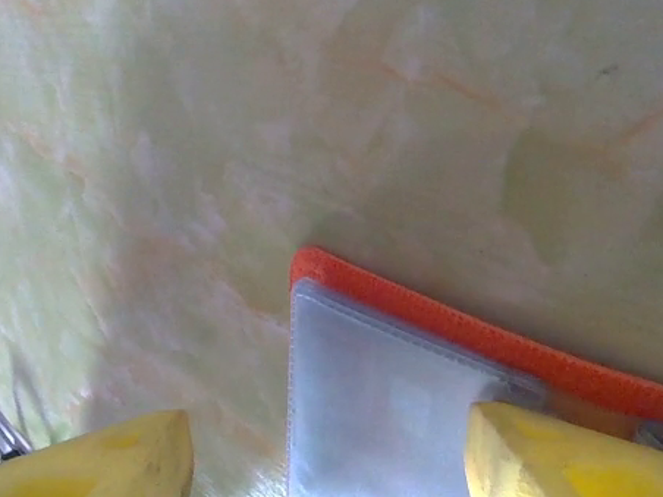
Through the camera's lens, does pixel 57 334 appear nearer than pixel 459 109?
No

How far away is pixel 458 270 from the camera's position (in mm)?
99

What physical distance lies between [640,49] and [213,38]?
8.4cm

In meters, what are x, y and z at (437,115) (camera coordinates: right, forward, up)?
(0.017, 0.091, 0.022)

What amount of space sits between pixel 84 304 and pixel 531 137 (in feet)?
0.623

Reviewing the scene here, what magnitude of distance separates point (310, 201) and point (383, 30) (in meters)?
0.039

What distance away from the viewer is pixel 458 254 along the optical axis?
3.85 inches

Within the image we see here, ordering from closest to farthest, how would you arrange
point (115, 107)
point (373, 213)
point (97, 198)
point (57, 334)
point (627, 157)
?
point (627, 157), point (373, 213), point (115, 107), point (97, 198), point (57, 334)

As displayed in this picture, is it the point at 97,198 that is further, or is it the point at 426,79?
the point at 97,198

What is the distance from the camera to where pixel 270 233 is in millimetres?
129

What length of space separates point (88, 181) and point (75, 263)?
4.4cm

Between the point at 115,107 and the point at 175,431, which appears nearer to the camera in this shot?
the point at 175,431

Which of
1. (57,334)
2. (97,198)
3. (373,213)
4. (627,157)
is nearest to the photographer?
(627,157)

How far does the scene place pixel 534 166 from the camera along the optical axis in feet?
0.275

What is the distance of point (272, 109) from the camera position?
116mm

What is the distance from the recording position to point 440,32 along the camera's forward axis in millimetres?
86

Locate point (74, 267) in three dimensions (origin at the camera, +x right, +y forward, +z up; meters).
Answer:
(-0.098, 0.215, -0.007)

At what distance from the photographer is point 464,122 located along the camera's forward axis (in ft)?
0.291

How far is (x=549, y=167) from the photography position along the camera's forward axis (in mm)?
82

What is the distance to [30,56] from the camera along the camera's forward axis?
0.183m

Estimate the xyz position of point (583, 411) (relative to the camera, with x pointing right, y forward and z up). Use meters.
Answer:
(0.039, 0.090, -0.025)

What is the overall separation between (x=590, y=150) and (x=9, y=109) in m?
0.209

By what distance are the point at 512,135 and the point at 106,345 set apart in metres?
0.183
